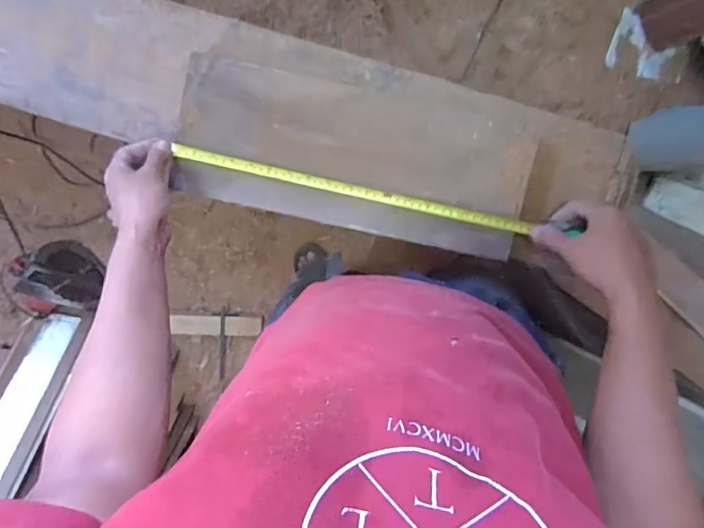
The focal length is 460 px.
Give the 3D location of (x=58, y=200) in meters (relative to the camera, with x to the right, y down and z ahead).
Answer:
(-0.861, -0.187, 1.352)

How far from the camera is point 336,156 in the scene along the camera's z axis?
604 millimetres

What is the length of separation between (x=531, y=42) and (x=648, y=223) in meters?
0.536

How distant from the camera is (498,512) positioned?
8.21 inches

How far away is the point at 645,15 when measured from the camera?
1.122 metres

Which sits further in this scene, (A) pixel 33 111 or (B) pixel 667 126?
(B) pixel 667 126

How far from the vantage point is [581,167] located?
623mm

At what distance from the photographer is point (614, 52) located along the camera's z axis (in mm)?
1175

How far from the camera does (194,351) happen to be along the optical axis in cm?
144.7

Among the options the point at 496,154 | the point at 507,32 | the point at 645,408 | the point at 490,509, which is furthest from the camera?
the point at 507,32

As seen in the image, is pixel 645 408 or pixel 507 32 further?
pixel 507 32

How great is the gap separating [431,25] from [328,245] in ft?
2.105

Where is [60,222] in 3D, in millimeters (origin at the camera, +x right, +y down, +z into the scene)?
(-863, -121, 1367)

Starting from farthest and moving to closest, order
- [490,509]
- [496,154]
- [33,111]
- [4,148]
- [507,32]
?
[4,148], [507,32], [33,111], [496,154], [490,509]

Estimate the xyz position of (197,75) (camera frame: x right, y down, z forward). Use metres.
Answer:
(-0.202, -0.246, 0.601)

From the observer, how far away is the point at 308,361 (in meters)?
0.292

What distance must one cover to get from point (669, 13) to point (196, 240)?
4.453 ft

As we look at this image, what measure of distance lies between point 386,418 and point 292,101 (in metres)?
0.468

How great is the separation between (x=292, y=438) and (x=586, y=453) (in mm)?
325

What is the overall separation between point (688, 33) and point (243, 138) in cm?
112.8

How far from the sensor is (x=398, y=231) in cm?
61.1

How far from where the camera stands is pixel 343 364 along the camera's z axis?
281 millimetres

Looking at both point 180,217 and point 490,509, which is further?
point 180,217
